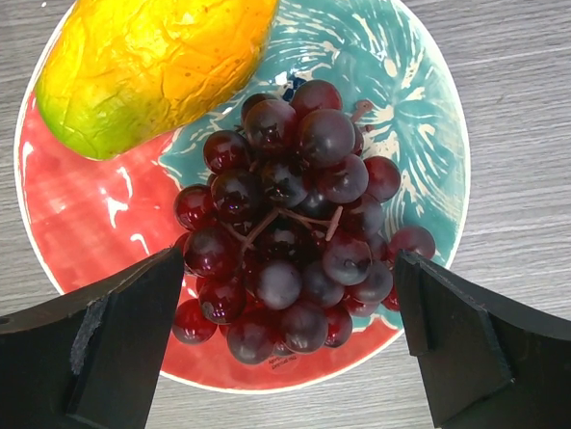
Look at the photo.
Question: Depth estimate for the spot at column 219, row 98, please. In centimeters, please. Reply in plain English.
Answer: Looking through the camera, the spot at column 219, row 98 is about 14.9 centimeters away.

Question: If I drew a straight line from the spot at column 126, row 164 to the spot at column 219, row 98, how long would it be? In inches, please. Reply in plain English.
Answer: Between the spot at column 126, row 164 and the spot at column 219, row 98, the distance is 2.9 inches.

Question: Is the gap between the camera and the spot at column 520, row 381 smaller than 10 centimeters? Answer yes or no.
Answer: Yes

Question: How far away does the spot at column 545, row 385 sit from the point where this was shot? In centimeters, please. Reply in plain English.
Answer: The distance between the lens and the spot at column 545, row 385 is 6.2 centimeters.

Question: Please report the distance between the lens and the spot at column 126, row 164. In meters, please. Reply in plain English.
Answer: The estimated depth of the spot at column 126, row 164 from the camera is 0.194 meters.

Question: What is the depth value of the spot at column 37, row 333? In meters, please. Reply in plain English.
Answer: The spot at column 37, row 333 appears at a camera distance of 0.069 meters.

